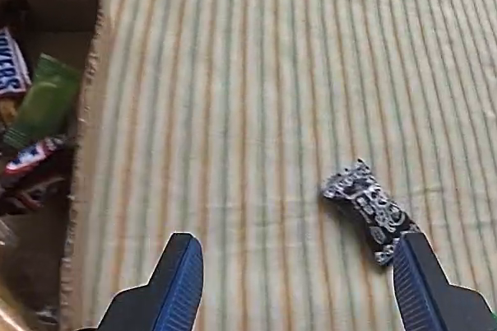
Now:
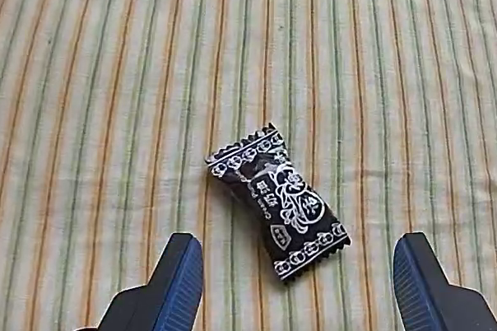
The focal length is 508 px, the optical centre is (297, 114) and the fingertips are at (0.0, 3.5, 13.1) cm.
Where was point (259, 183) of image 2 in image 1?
[359, 199]
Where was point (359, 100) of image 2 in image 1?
[416, 139]
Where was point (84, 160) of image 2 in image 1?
[227, 192]
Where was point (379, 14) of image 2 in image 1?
[422, 75]
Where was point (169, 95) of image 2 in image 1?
[283, 143]
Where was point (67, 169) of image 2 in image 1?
[215, 199]
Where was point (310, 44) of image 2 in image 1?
[378, 101]
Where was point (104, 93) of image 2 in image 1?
[235, 143]
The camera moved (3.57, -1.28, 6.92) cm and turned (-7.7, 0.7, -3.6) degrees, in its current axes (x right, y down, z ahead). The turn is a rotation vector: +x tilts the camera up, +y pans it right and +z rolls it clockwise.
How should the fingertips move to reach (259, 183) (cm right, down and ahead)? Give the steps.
Match in image 1: (359, 199)
Lens distortion: small
Without the rotation = (359, 199) rotated by (7.7, -0.7, 3.6) degrees = (349, 133)
Shift in x = 349 − 259 = 90 px
Pixels from centre = 349 − 297 = 52 px
Depth = (focal length × move right − pixels from centre × move ahead) / shift = (508 × 3.57 − 52 × 6.92) / 90 = (1813.56 − 359.84) / 90 = 1453.72 / 90 = 16.2 cm
Right of the camera = (x − centre x) × depth / focal length = (259 − 297) × 16.2 / 508 = -1.2 cm
Down from the camera = (y − centre y) × depth / focal length = (183 − 114) × 16.2 / 508 = 2.2 cm
From the fingertips = (right, down, depth) − fingertips = (-1.2, 2.2, 16.2) − (0.0, 3.5, 13.1) = (-1.2, -1.3, 3.1) cm
Between the fingers? no
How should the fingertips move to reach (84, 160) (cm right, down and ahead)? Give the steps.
Match in image 1: (227, 192)
Lens distortion: too large to triangulate
Depth by eye ≈ 15.8 cm
Right of the camera ≈ -7.1 cm
Down from the camera ≈ 1.5 cm
From the fingertips = (right, down, depth) − fingertips = (-7.1, 1.5, 15.8) − (0.0, 3.5, 13.1) = (-7.1, -2.0, 2.7) cm
Between the fingers? no
